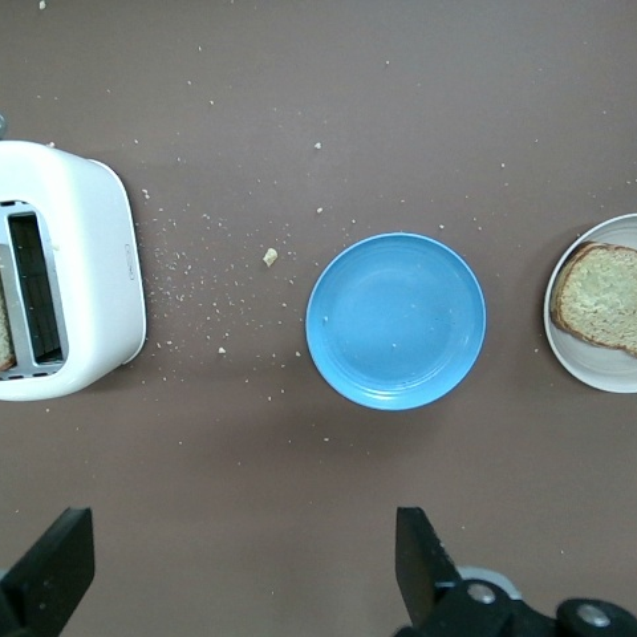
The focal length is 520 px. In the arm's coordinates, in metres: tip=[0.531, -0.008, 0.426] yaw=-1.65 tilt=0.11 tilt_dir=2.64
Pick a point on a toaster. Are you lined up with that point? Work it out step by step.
Toaster: at (52, 209)
Where the gripper would land: (287, 308)
Error right in the picture ≈ -0.186 m
Error up in the picture ≈ 0.110 m
Picture right, in the arm's axes = (cos(yaw), sin(yaw)) = (cos(-1.65), sin(-1.65)) = (-0.079, -0.997)
Picture up, in the arm's axes = (-sin(yaw), cos(yaw)) = (0.997, -0.079)
Move = error right × picture right + error up × picture up = -0.186 × (-0.079, -0.997) + 0.110 × (0.997, -0.079) = (0.124, 0.177) m
Target = tip + move = (0.531, -0.008) + (0.124, 0.177) = (0.655, 0.169) m
Length of the move = √(0.124² + 0.177²) = 0.216 m
Lined up (within 0.02 m)? 0.216 ≥ 0.02, so no
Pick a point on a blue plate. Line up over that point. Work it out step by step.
Blue plate: at (397, 315)
Where the gripper would land: (287, 308)
Error right in the picture ≈ 0.124 m
Error up in the picture ≈ -0.007 m
Picture right, in the arm's axes = (cos(yaw), sin(yaw)) = (cos(-1.65), sin(-1.65)) = (-0.079, -0.997)
Picture up, in the arm's axes = (-sin(yaw), cos(yaw)) = (0.997, -0.079)
Move = error right × picture right + error up × picture up = 0.124 × (-0.079, -0.997) + (-0.007) × (0.997, -0.079) = (-0.017, -0.123) m
Target = tip + move = (0.531, -0.008) + (-0.017, -0.123) = (0.514, -0.131) m
Length of the move = √((-0.017)² + (-0.123)²) = 0.124 m
Lined up already (within 0.02 m)? 0.124 ≥ 0.02, so no
